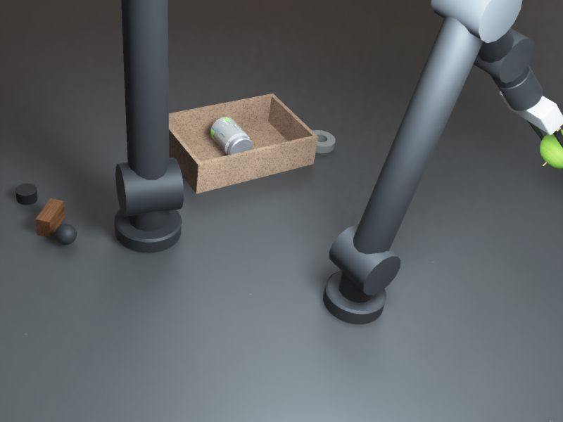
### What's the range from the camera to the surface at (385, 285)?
roughly 131 centimetres

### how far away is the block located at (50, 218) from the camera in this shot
roughly 139 centimetres

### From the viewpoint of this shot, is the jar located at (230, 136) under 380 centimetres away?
yes

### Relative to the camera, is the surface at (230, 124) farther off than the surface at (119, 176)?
yes

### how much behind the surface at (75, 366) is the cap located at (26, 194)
roughly 27 centimetres

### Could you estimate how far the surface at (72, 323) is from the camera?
roughly 125 centimetres

